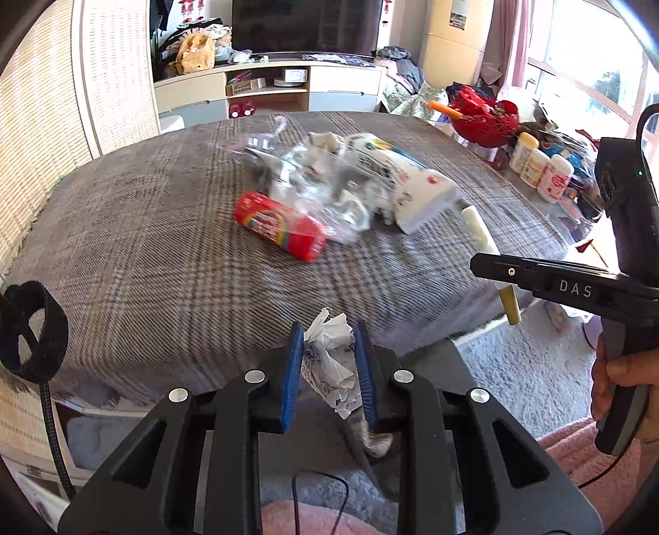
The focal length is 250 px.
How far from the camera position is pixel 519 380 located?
0.518 metres

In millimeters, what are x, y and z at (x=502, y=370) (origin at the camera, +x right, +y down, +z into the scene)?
(480, 291, 541)

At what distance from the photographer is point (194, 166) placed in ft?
1.073

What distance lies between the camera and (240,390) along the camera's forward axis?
68 mm

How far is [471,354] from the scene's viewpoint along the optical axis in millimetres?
574

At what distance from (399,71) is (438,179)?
6.015 ft

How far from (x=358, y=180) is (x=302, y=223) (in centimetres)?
9.4

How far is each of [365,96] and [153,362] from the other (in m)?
1.741

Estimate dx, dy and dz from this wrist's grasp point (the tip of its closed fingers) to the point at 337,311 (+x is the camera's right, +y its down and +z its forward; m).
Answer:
(0.006, 0.000, 0.059)

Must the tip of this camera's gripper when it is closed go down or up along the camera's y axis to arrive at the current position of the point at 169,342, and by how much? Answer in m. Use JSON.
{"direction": "down", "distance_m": 0.023}

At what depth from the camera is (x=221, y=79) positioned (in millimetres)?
1077

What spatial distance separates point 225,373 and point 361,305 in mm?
125

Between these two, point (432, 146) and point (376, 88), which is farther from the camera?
point (376, 88)

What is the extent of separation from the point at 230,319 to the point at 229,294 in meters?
0.022

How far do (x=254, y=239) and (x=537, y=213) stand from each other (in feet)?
1.494

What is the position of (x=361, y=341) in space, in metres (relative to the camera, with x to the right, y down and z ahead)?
(0.013, 0.030, 0.097)

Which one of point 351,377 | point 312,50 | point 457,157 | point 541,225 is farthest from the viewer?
point 312,50

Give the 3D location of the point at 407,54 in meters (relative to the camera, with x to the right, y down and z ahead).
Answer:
(0.612, -1.656, 1.400)

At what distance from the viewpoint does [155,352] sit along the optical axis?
0.496 ft

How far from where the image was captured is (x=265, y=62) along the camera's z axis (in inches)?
42.92

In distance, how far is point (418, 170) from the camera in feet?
0.748

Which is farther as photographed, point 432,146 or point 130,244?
point 432,146

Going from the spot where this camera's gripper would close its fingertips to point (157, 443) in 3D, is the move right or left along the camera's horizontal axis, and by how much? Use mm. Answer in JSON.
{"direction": "left", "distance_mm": 48}

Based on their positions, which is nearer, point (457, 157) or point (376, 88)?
point (457, 157)

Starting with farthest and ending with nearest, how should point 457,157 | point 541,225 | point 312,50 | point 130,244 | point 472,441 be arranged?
point 312,50 → point 457,157 → point 541,225 → point 130,244 → point 472,441

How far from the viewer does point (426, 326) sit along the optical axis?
245 mm

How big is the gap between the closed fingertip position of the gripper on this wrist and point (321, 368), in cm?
2.0
